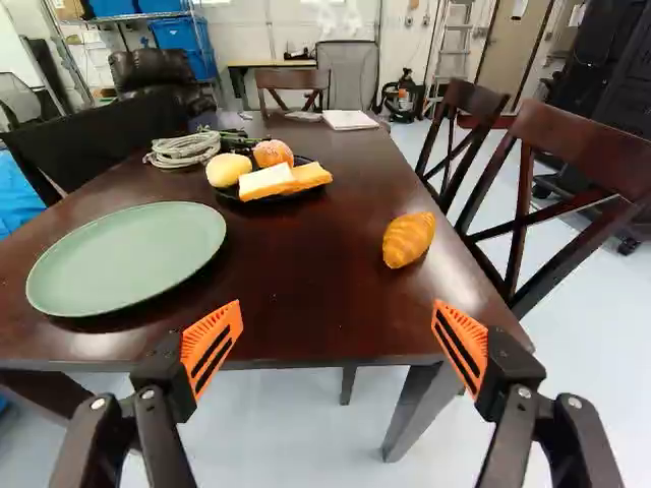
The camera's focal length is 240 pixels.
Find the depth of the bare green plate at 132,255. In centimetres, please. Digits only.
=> 34.8
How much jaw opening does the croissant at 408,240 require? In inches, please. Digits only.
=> 2.9
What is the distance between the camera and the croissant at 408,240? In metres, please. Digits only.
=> 0.336
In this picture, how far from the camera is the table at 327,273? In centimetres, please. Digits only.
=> 33.4
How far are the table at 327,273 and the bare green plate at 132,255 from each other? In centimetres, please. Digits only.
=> 28.6
